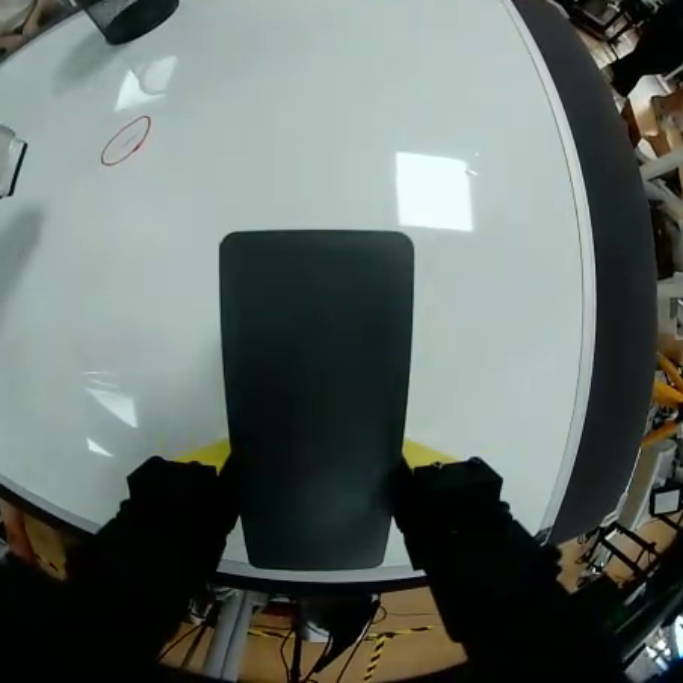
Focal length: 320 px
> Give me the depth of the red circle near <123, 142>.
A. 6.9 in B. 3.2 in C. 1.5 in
A.
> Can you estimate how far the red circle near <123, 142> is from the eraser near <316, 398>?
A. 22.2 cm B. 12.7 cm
A.
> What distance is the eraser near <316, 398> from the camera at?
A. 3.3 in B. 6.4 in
A.
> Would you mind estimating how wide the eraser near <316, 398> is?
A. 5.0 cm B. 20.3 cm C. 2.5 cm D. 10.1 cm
A.
